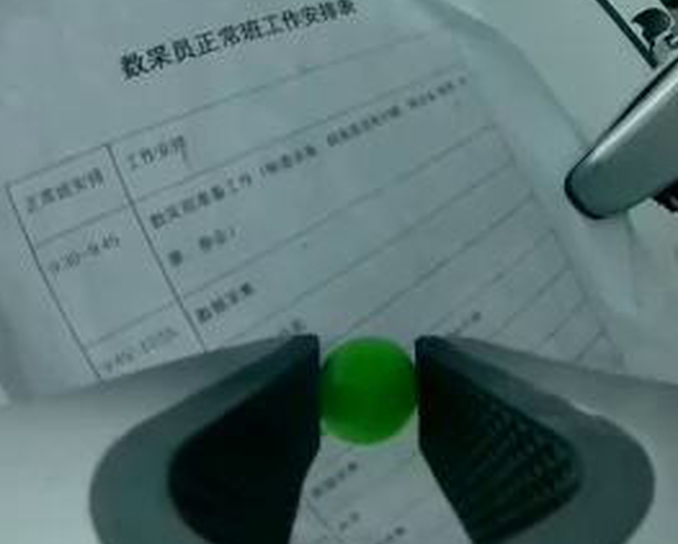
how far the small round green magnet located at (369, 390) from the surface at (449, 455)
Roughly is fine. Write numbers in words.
three centimetres

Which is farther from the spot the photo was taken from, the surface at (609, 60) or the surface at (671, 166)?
the surface at (609, 60)

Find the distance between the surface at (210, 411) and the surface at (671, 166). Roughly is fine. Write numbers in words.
sixteen centimetres

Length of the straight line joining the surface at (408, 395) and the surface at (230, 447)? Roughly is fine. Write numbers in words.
six centimetres

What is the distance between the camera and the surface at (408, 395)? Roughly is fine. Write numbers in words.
thirteen centimetres

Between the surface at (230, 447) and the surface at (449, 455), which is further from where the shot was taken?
the surface at (449, 455)

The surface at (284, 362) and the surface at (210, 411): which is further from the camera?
the surface at (284, 362)

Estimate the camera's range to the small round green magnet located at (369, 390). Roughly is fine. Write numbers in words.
thirteen centimetres

